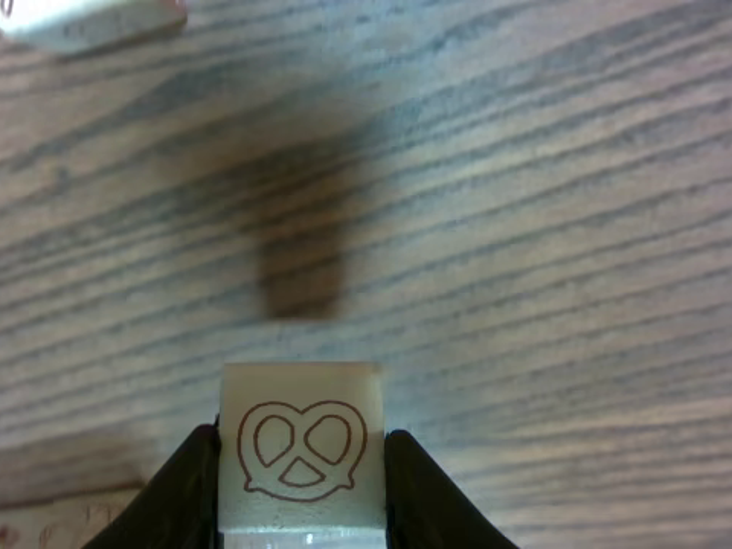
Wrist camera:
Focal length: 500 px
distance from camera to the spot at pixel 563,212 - 139 mm
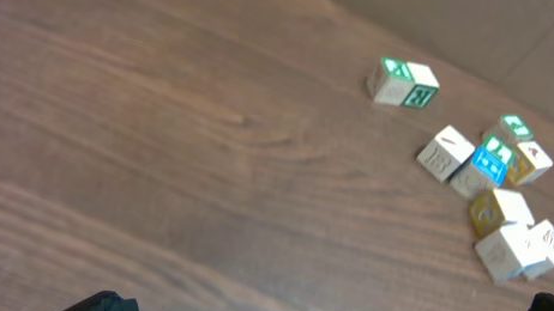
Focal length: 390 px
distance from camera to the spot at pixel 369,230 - 261 mm
